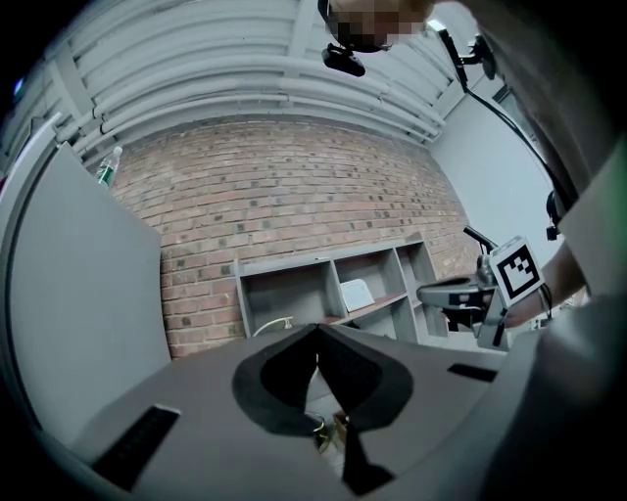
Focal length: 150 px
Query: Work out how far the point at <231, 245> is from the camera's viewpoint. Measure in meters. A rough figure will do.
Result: About 0.58 m.
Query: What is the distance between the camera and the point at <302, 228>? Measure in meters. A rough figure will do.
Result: About 0.68 m.
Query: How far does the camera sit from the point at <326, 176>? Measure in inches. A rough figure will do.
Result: About 32 in.
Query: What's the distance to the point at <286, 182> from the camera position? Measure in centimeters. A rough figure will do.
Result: About 74 cm.
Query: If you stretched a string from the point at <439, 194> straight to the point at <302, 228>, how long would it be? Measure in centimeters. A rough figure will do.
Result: About 150 cm.
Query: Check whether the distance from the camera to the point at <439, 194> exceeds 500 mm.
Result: Yes.
